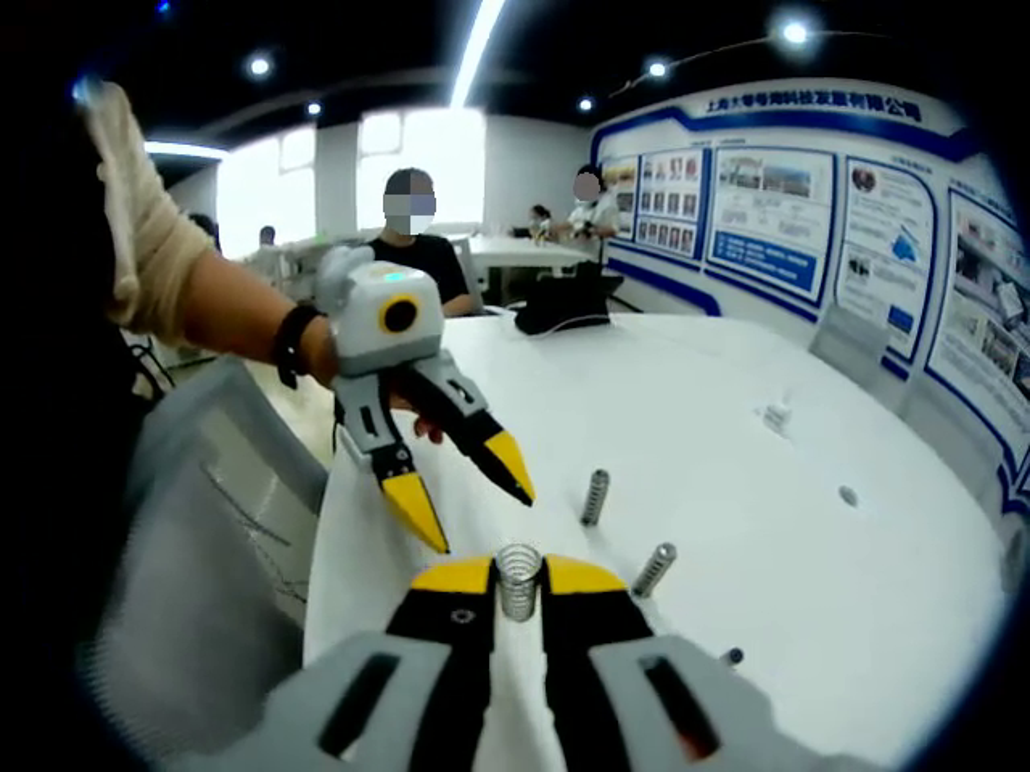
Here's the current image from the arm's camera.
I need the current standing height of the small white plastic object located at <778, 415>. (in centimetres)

4.0 cm

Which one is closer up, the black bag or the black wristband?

The black wristband

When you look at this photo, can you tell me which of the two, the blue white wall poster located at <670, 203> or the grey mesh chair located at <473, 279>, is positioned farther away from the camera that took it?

The blue white wall poster

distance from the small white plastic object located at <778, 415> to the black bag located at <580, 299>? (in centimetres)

45.1 cm

